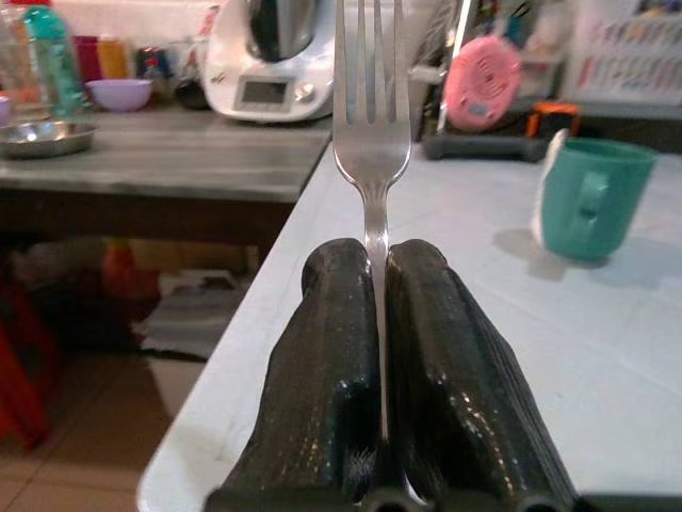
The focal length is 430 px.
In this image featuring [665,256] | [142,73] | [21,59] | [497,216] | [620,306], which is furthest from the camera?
[142,73]

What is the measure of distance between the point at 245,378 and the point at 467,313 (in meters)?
0.190

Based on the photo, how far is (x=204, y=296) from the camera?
1.108 metres

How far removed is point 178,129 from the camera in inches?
33.98

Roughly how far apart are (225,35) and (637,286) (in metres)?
0.920

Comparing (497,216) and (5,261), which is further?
(5,261)

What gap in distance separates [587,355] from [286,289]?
0.667ft

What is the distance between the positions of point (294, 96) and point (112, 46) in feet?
1.782

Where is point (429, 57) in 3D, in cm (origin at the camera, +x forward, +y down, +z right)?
(92.2, -40.8, 18.8)

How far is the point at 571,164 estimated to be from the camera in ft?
1.144

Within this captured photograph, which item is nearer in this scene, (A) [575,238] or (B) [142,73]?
(A) [575,238]

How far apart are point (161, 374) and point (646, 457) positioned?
101.9 cm

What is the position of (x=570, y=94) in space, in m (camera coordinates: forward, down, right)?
(0.792, -0.282, 0.421)

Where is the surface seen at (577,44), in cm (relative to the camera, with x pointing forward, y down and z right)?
(75.8, -35.8, 41.4)

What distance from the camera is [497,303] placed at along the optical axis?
1.025ft

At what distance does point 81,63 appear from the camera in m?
1.071

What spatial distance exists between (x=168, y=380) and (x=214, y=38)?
790 mm

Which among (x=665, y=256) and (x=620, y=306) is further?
(x=665, y=256)

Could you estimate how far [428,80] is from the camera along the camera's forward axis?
87.5cm

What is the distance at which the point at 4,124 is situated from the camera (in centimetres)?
74.5

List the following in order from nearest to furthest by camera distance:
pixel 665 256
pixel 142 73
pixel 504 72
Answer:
pixel 665 256 < pixel 504 72 < pixel 142 73

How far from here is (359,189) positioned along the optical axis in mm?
119

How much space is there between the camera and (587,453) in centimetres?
19.6
